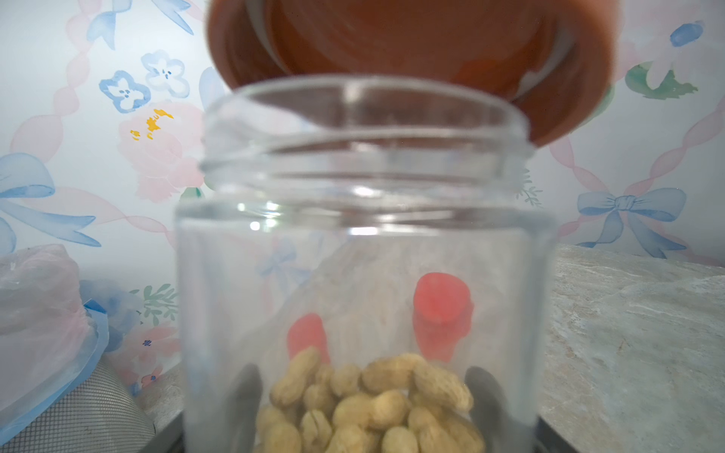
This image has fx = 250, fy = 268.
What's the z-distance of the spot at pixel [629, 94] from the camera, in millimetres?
434
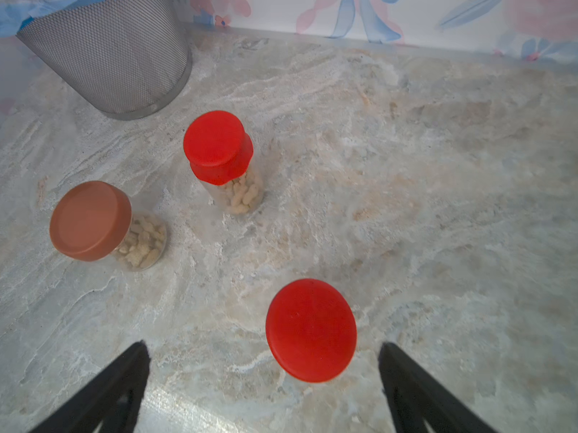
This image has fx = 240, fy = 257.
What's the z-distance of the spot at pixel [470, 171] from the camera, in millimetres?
355
